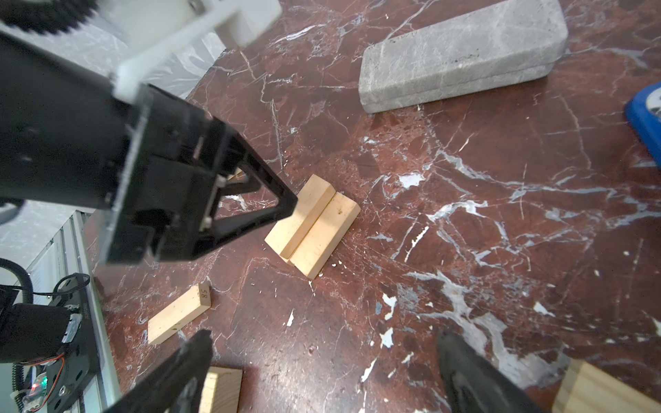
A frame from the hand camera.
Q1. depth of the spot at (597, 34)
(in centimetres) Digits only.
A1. 19.3

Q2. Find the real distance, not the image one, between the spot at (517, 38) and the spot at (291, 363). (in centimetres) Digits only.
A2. 30.3

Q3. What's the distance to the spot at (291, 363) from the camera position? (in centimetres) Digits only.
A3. 19.0

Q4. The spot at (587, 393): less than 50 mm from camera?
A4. no

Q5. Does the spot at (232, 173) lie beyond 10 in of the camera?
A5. no

